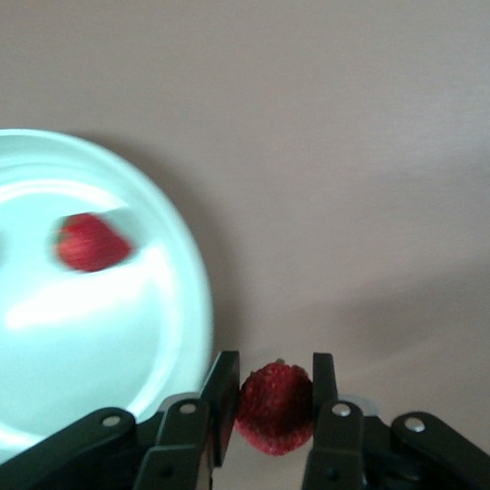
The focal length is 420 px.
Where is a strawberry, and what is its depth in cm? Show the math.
Location: (274, 408)
Opposite edges: (268, 454), (285, 362)
Size in pixels = sqrt((285 - 268)^2 + (454 - 362)^2) = 94 px
Real size: about 3.3 cm
Depth = focal length * real size / size in pixels = 420 * 3.3 / 94 = 14.7 cm
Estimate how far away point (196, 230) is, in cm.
23.4
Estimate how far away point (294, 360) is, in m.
0.233
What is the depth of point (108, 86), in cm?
23.6
